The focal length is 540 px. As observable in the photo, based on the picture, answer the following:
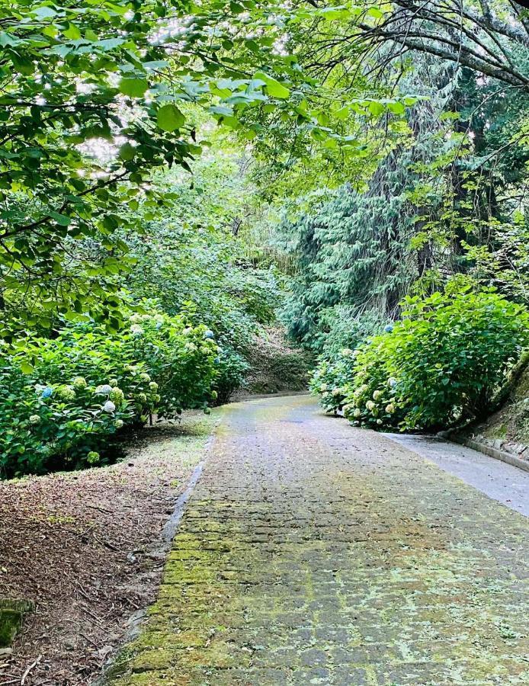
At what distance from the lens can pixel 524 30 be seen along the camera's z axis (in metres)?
8.43

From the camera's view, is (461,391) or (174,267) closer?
(461,391)

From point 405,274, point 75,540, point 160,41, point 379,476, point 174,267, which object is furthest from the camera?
point 405,274

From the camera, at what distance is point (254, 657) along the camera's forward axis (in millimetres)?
2311

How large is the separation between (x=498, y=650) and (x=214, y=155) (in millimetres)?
14340

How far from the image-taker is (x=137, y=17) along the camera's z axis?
7.66 feet

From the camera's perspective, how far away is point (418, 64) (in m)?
12.2

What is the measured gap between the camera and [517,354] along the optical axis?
7.85 m

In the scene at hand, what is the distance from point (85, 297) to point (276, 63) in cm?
178

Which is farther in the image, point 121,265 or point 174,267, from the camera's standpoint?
point 174,267

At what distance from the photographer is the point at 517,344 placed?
7793 mm

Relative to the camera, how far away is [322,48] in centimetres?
653

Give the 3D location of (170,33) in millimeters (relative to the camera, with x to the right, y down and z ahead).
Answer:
(-467, -1535, 2686)

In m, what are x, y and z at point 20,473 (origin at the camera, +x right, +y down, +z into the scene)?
(-2.93, 1.57, 6.49)

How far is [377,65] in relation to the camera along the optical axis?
686 centimetres

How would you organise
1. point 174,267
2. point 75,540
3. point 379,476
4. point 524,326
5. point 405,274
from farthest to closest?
point 405,274
point 174,267
point 524,326
point 379,476
point 75,540

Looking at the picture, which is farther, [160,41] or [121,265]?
[121,265]

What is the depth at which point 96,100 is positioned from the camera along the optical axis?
7.69ft

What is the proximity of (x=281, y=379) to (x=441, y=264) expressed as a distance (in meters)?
12.9

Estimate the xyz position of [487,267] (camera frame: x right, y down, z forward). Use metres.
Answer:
(4.13, -1.41, 10.02)

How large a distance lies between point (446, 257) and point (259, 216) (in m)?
11.6

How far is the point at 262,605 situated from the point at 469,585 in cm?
118

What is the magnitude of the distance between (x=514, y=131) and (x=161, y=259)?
7.58 metres
